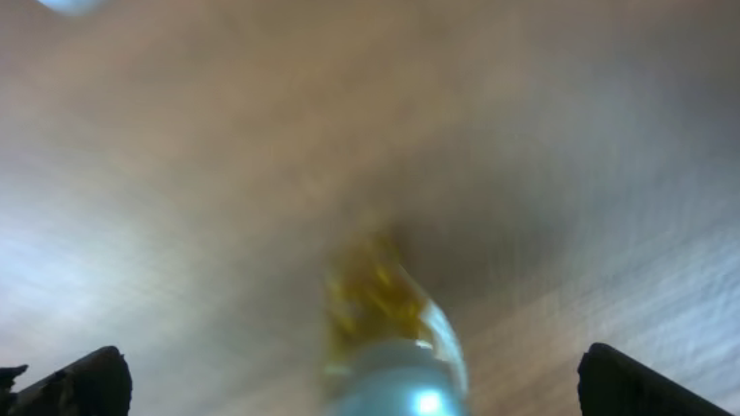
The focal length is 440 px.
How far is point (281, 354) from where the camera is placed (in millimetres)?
250

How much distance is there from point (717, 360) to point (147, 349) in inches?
13.24

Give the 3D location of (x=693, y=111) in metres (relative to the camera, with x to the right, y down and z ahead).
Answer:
(0.187, -0.056, 0.258)

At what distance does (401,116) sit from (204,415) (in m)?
0.208

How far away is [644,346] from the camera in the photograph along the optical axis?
0.260 m

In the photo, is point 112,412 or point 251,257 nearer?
point 112,412

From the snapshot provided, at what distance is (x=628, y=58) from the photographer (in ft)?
0.837

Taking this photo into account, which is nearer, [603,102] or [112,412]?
[112,412]

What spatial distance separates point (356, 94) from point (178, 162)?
0.108 meters

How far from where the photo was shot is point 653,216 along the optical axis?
0.847ft

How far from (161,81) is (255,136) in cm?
6.2

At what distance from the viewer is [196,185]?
246 mm

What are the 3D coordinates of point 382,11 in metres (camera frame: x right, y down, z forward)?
(0.007, -0.111, 0.248)

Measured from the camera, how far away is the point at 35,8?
0.240m

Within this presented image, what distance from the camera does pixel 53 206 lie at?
0.243 metres

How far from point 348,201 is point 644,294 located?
18.3 cm

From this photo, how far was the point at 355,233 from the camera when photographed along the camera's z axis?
0.822 feet

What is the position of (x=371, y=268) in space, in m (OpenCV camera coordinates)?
(0.001, 0.035, 0.251)

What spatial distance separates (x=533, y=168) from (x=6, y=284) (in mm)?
311

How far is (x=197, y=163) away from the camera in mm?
246

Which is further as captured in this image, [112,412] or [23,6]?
[23,6]
